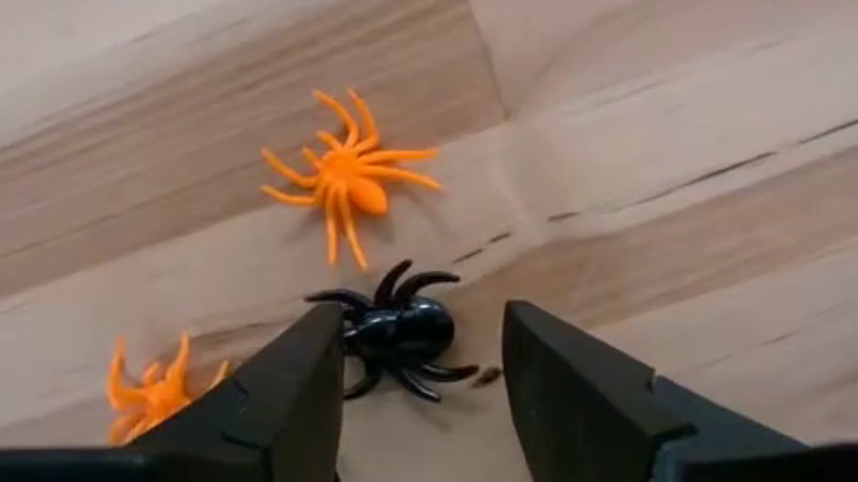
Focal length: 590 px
is it lined up with the orange spider at (351, 168) within 4.6cm or not
Answer yes or no.
Yes.
Is the black spider at (399, 324) within a radius of 2cm around the gripper fingertips? Answer yes or no.
Yes.
Let me know the depth of the orange spider at (351, 168). (in cm) No need to be exact. Digits only.
12
